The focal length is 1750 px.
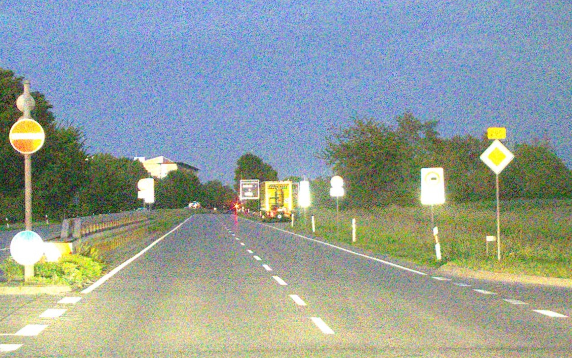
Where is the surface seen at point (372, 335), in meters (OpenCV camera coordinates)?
(1.02, 1.84, 20.85)

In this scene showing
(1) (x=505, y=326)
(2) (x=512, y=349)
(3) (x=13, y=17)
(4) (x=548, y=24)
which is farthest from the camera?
(4) (x=548, y=24)

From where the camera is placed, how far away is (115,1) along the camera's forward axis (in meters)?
30.4

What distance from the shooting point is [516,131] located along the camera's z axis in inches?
1636

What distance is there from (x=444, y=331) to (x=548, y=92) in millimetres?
20447

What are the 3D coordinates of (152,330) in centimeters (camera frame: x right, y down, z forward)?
(-161, 182, 2117)

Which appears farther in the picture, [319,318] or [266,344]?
[319,318]

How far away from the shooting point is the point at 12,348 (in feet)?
60.9

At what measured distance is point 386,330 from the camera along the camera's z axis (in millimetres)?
21772

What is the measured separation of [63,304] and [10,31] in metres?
6.21

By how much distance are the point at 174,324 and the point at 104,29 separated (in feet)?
31.7

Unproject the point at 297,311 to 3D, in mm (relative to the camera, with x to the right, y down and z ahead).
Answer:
(163, 1874, 24890)

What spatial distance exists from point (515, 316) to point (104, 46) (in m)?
9.39

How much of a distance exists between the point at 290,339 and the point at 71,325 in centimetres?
330

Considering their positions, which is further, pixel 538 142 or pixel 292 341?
pixel 538 142

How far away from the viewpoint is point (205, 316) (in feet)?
77.8

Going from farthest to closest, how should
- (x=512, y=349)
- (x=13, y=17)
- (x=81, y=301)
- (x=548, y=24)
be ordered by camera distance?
(x=548, y=24), (x=13, y=17), (x=81, y=301), (x=512, y=349)

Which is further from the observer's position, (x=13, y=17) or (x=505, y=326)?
(x=13, y=17)

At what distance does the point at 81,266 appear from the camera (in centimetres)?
3274

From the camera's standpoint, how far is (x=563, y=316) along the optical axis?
25194mm

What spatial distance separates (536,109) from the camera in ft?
136

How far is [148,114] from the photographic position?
3064 centimetres

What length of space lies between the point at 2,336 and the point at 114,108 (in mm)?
11190
